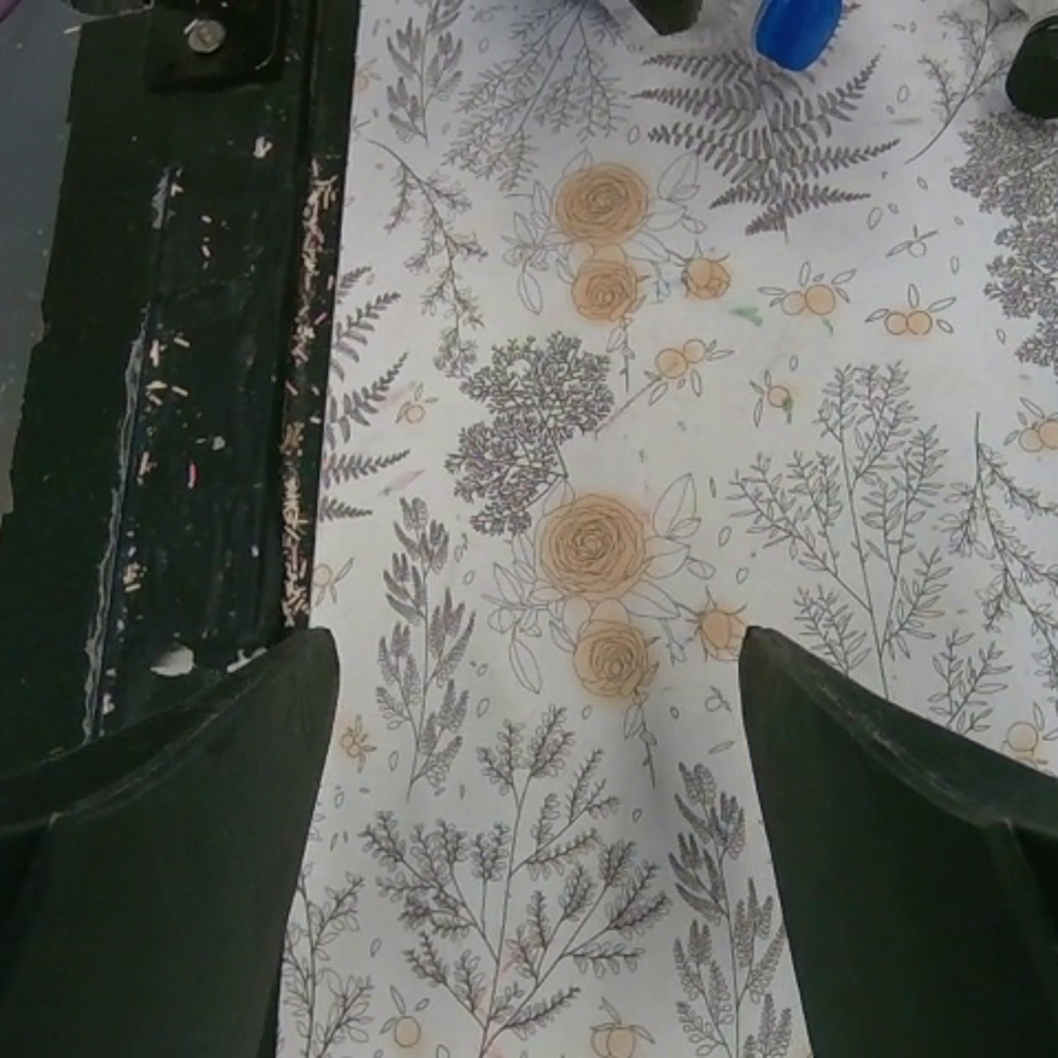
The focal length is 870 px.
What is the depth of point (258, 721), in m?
0.110
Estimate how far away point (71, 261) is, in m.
0.398
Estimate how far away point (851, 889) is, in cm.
9.6
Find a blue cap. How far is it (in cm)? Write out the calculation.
Pixel: (801, 31)
Opposite edges: (757, 36), (832, 36)
Size in pixels = 832 - 757 = 75 px
Physical size ≈ 2.9 cm
Distance from the camera = focal length · physical size / size in pixels = 870 · 2.9 / 75 = 33.6 cm
